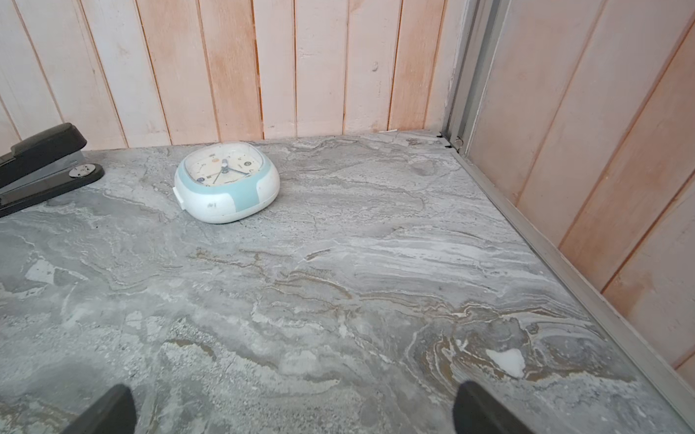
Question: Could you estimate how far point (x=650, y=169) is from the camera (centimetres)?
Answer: Roughly 30.0 cm from the viewpoint.

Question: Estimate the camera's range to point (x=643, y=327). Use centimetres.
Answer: Close to 31.8 cm.

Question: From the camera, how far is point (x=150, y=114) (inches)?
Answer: 16.5 in from the camera.

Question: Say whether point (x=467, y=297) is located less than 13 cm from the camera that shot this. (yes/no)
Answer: No.

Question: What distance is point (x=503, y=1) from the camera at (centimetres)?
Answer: I'd say 42.1 cm.

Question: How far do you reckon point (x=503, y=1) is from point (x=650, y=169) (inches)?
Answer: ~9.5 in

